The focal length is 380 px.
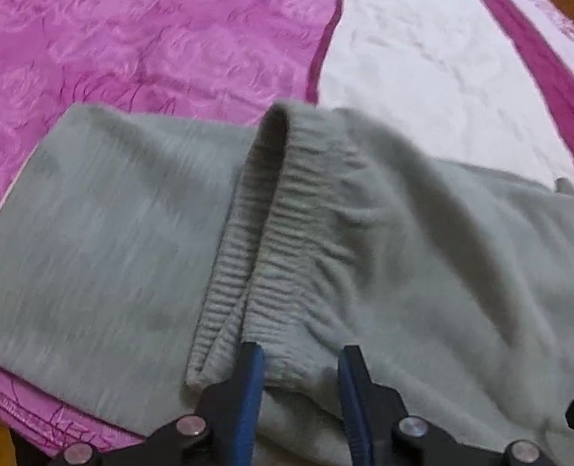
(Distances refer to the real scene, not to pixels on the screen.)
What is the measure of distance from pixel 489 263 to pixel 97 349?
17.4 centimetres

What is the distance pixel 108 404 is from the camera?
120mm

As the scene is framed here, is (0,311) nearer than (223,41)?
Yes

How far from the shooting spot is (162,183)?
16.5 cm

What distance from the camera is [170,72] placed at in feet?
0.700

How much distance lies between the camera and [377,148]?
0.528 ft

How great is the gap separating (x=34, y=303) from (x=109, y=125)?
3.72 inches

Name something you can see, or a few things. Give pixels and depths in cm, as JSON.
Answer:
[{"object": "ribbed waistband", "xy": [264, 233], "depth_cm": 14.6}, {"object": "bed", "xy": [166, 2], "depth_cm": 27.3}, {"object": "grey pants", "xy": [373, 257], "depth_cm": 15.3}]

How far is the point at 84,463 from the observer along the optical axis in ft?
0.192

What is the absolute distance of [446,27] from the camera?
39.9 centimetres

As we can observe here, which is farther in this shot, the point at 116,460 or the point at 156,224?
the point at 156,224

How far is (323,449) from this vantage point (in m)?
0.127

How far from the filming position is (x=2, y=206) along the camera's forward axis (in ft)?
0.438

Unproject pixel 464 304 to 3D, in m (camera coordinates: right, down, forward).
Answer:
(0.083, 0.033, 0.159)

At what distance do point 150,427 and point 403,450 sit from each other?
9.7 cm

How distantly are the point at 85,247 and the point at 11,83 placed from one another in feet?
0.488

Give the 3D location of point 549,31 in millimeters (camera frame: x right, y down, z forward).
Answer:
(637, -514, 653)

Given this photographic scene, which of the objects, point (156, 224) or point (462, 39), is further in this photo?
point (462, 39)
